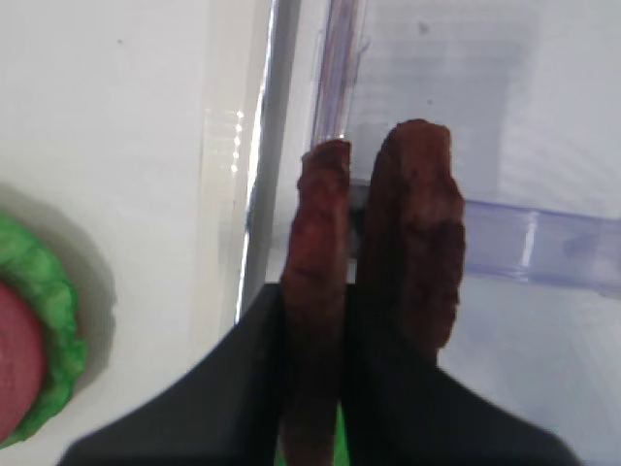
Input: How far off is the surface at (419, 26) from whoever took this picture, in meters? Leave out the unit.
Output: 0.195
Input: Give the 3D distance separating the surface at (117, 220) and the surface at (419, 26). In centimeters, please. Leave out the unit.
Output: 15.2
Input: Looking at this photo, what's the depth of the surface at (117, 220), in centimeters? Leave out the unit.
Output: 20.7
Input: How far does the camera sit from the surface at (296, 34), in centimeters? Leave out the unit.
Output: 19.5
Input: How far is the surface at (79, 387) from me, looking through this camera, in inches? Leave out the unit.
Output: 8.8
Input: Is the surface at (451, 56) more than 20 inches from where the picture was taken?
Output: no
